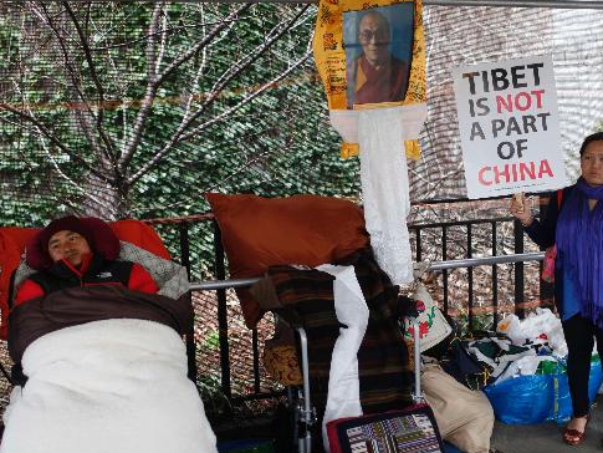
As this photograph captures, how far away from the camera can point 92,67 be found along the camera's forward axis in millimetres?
4322

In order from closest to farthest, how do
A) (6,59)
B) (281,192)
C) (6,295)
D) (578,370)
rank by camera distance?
(6,295) → (578,370) → (6,59) → (281,192)

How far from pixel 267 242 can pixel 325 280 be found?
0.40 m

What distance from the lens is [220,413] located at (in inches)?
142

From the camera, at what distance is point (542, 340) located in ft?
11.9

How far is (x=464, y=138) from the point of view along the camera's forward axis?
9.15 feet

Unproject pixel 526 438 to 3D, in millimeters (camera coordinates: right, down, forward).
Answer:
(1094, 1030, 3208)

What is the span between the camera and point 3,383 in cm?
401

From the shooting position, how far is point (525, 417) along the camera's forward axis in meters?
3.35

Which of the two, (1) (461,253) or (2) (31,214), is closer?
(2) (31,214)

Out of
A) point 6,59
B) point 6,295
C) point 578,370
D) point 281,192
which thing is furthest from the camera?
point 281,192

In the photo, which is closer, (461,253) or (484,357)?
(484,357)

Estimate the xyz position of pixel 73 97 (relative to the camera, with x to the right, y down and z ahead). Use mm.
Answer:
(-1498, -847, 4343)

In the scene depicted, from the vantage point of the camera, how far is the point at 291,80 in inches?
193

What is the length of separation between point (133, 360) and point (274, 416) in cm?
130

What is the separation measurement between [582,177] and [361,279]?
3.70ft

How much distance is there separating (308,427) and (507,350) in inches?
55.0

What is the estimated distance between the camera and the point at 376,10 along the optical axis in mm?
2507

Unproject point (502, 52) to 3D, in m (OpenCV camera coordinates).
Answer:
(1.74, -1.50, 5.69)

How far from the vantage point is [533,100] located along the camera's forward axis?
2816mm

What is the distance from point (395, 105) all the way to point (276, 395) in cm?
187

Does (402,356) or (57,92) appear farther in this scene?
(57,92)

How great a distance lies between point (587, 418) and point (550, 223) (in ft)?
3.26
